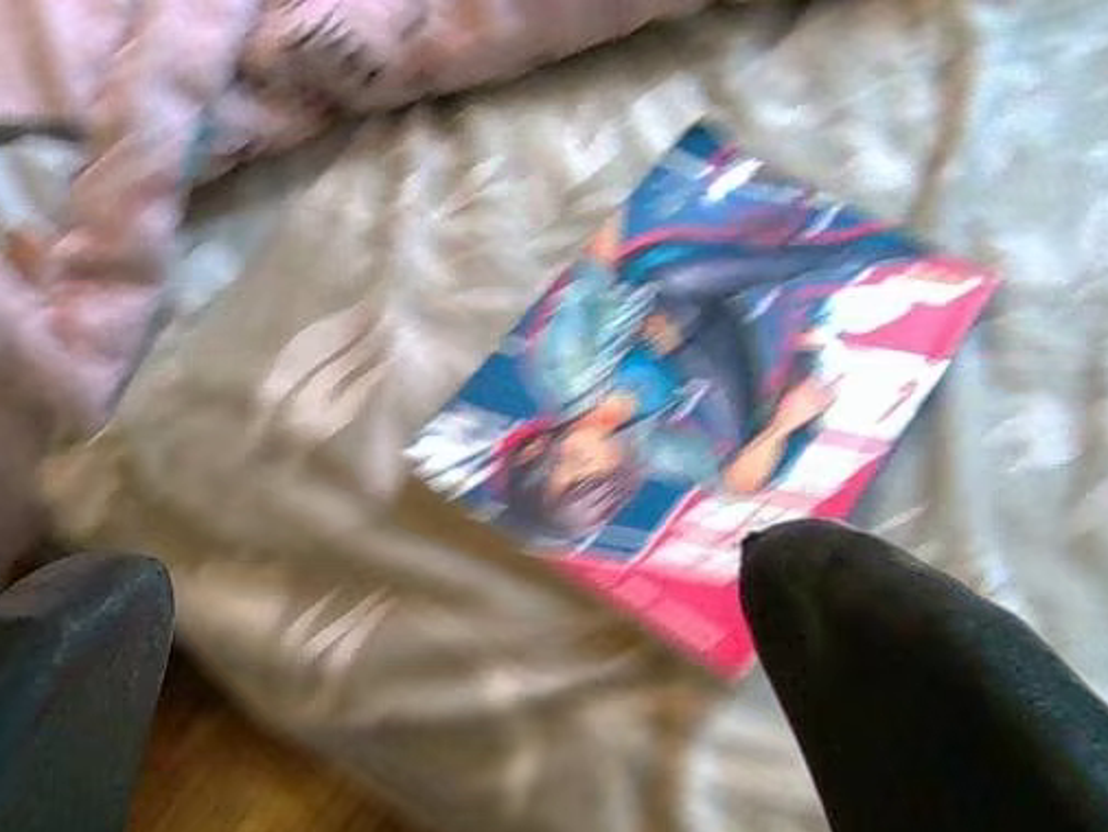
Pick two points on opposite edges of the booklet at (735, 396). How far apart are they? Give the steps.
Physical size ~ 15.3 cm
Endpoints: (556, 279), (866, 482)
Apparent size = sqrt((866 - 556)**2 + (482 - 279)**2) = 371 px
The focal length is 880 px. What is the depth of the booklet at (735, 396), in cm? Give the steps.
Depth = focal length * physical size / apparent size = 880 * 15.3 / 371 = 36.3 cm
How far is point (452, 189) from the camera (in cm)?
42.0
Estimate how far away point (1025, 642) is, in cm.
6.9
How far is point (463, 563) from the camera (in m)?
0.349
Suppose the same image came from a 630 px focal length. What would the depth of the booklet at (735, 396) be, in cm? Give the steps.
Depth = focal length * physical size / apparent size = 630 * 15.3 / 371 = 26.0 cm
